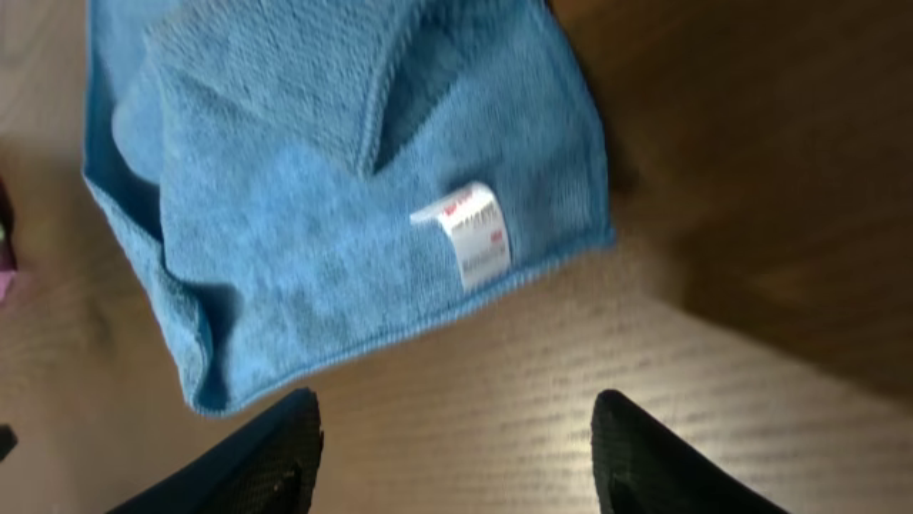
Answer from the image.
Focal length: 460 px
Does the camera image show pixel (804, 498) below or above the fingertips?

below

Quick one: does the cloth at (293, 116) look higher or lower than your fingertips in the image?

higher

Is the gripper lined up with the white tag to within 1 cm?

no

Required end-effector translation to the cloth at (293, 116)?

3.5 cm left / 5.7 cm up / 3.2 cm forward

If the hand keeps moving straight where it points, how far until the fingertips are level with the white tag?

approx. 5.8 cm

